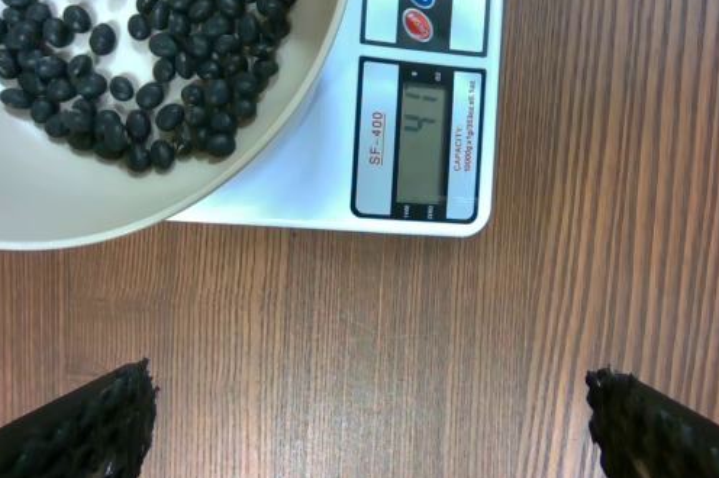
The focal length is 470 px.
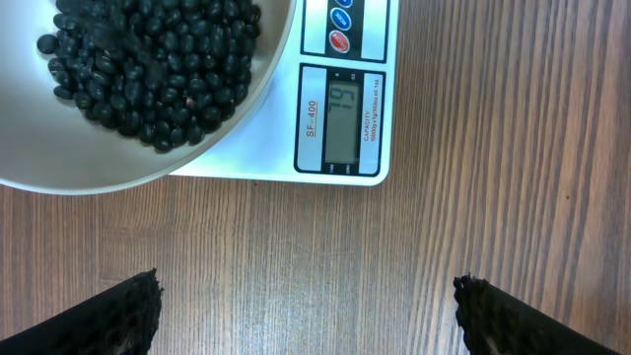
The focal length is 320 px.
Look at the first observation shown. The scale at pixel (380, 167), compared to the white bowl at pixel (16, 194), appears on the right side in the image.
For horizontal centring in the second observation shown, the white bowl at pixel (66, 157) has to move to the right.
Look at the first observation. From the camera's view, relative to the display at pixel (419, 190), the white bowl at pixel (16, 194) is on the left.
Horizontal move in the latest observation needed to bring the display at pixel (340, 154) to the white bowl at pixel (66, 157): left.
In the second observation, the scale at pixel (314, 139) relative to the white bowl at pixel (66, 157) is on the right.
